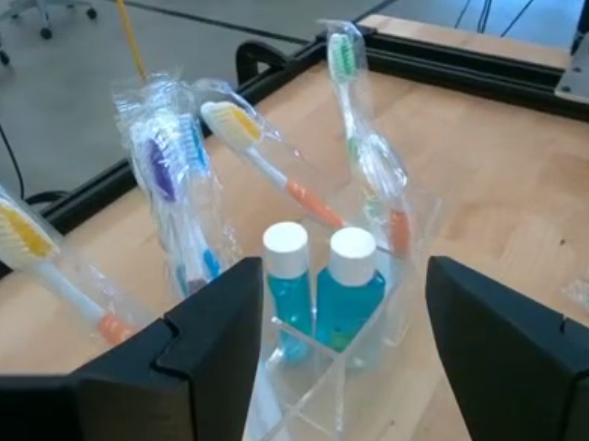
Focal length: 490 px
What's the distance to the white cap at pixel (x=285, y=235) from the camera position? 243 millimeters
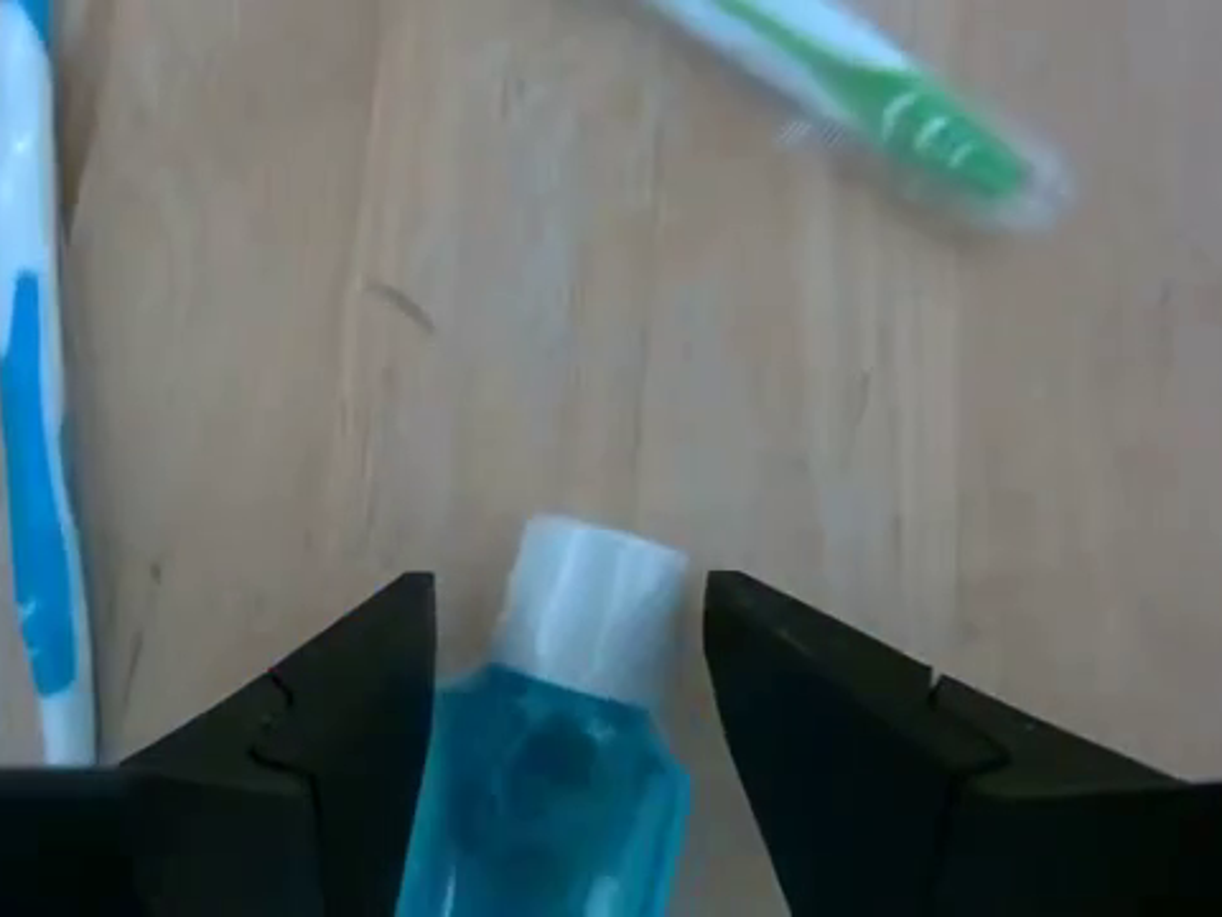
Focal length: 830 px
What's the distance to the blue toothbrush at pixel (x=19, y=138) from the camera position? 131 millimeters
